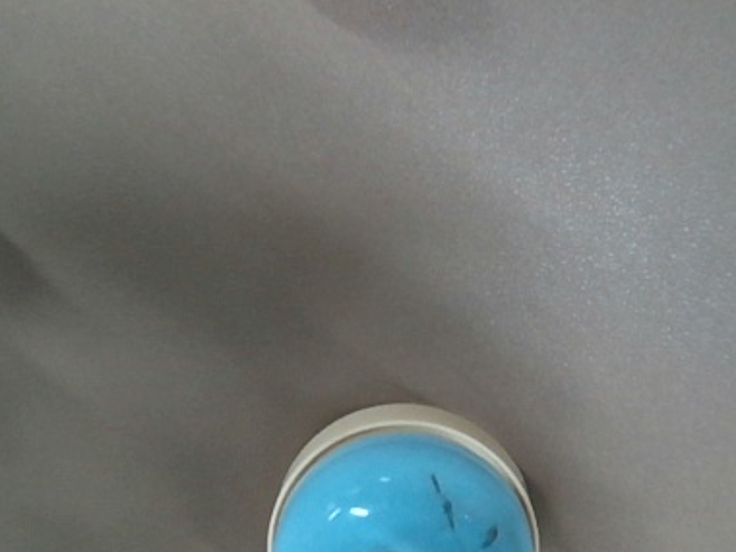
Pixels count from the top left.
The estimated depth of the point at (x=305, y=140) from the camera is 18cm.
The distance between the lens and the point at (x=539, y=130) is 17cm.
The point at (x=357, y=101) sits 17cm from the camera.
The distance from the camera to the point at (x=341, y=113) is 17cm.
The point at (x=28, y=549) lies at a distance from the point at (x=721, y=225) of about 19cm.
